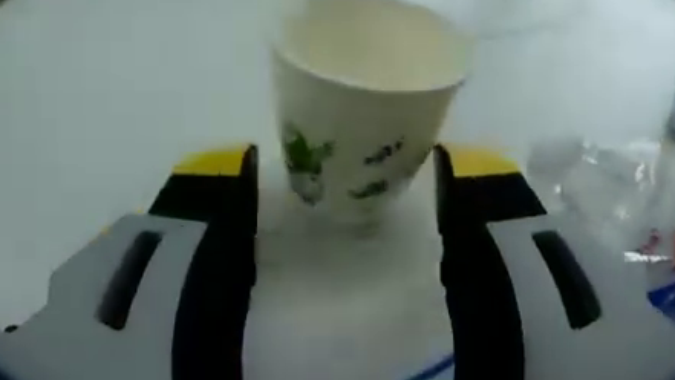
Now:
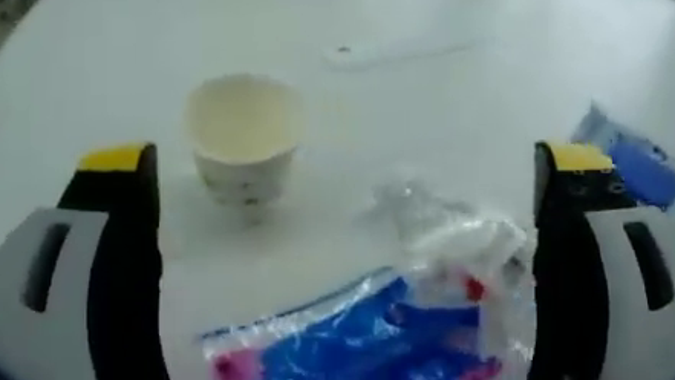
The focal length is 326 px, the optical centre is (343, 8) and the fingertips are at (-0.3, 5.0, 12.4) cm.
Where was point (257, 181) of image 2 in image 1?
[414, 138]
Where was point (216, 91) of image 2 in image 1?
[323, 7]
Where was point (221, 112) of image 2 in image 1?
[335, 33]
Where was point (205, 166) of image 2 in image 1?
[314, 110]
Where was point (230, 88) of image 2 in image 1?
[345, 3]
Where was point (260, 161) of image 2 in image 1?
[425, 92]
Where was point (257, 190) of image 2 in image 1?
[394, 164]
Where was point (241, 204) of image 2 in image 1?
[347, 198]
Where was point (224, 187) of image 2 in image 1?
[336, 162]
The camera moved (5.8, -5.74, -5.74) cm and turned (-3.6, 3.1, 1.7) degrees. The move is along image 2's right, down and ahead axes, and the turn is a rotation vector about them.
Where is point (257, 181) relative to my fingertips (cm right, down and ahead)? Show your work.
In image 1: (414, 138)
Lens distortion: too large to triangulate
Estimated depth ≈ 14.8 cm
Right of the camera ≈ -4.4 cm
Down from the camera ≈ 9.0 cm
Offset = (right, down, depth) - fingertips = (-4.4, 9.0, 14.8) - (-0.3, 5.0, 12.4) = (-4.1, 4.0, 2.4) cm
Would the fingertips close on that exact spot? no
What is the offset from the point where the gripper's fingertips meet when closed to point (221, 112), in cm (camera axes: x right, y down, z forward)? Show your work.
In image 1: (335, 33)
Lens distortion: too large to triangulate
Estimated depth ≈ 16.3 cm
Right of the camera ≈ -6.7 cm
Down from the camera ≈ 5.7 cm
Offset = (right, down, depth) - fingertips = (-6.7, 5.7, 16.3) - (-0.3, 5.0, 12.4) = (-6.4, 0.7, 3.9) cm
Would the fingertips close on that exact spot? no
